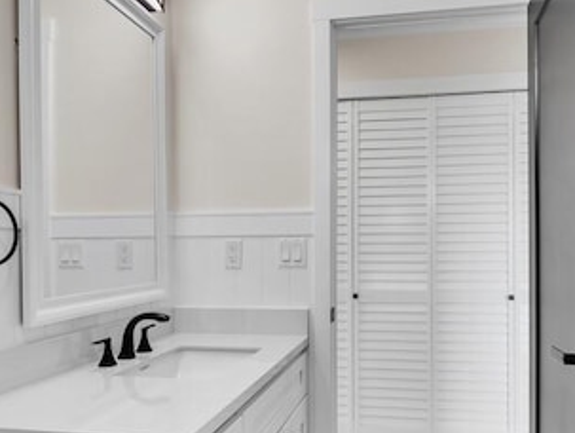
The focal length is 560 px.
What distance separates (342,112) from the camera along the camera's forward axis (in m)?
3.19

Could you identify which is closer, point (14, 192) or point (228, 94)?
point (14, 192)

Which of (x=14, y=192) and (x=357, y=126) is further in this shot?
(x=357, y=126)

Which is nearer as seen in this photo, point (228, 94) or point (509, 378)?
point (228, 94)

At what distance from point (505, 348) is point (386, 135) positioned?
4.42 ft

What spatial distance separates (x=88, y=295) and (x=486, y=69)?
7.70 ft

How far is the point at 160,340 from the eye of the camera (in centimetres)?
212

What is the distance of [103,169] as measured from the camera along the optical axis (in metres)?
1.87

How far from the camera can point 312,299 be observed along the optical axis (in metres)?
2.16

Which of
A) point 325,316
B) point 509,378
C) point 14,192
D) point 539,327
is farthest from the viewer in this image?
point 509,378

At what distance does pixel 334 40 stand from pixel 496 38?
1.20 metres

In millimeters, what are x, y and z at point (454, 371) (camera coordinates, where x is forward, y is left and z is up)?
(2969, -936, -863)

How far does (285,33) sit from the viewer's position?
7.43ft

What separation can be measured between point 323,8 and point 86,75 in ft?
3.06

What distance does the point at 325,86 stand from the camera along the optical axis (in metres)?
2.18

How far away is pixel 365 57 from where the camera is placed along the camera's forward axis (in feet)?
10.4

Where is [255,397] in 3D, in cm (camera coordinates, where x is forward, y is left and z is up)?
(148, 8, -49)

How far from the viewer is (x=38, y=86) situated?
1579 mm

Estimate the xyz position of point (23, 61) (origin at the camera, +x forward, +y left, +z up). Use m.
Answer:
(1.54, 0.66, 0.39)

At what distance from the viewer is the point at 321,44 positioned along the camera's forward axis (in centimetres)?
221

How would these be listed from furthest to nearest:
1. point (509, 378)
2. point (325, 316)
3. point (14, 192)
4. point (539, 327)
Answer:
point (509, 378)
point (325, 316)
point (539, 327)
point (14, 192)

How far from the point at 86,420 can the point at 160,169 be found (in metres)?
1.21

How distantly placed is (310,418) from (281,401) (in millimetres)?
445
